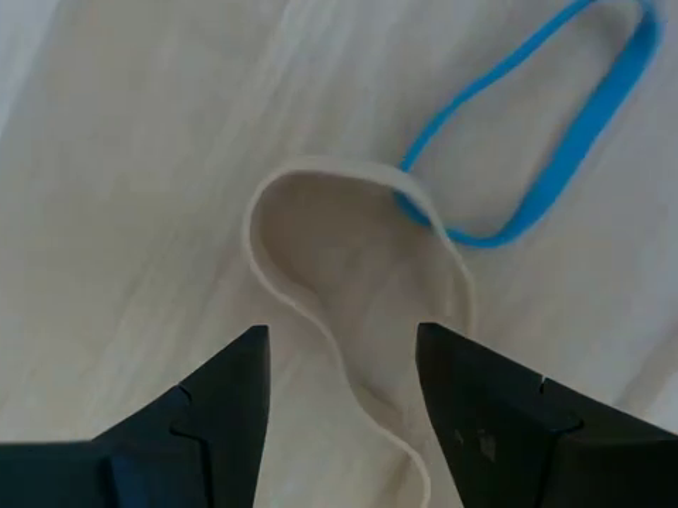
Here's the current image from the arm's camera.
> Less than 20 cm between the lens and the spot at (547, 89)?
Yes
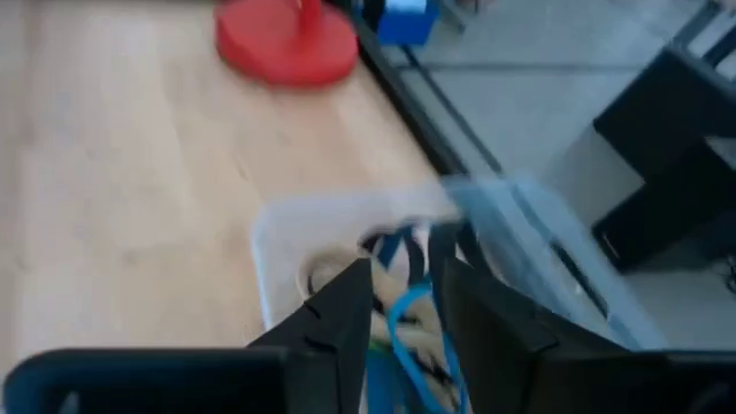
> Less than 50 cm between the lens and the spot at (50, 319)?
Yes
